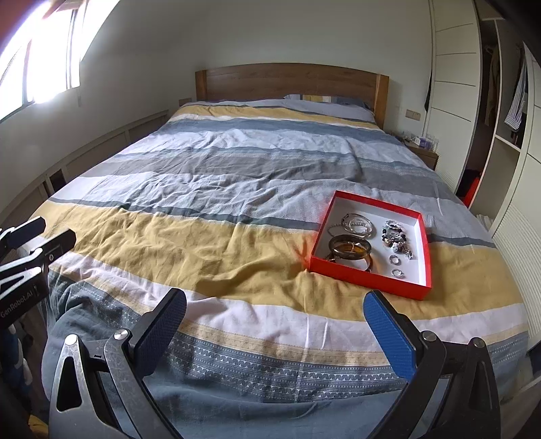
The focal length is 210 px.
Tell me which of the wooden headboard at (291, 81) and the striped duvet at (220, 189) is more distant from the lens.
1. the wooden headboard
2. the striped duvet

1.

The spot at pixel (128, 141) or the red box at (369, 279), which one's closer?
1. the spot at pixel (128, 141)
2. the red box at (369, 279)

2.

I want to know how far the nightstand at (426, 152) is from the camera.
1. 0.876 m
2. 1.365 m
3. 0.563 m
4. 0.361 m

2.

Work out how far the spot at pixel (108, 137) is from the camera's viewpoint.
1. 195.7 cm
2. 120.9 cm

2.

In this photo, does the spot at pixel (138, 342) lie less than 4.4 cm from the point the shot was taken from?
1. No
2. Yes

1.

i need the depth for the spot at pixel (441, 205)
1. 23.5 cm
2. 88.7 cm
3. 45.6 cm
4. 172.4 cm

3.

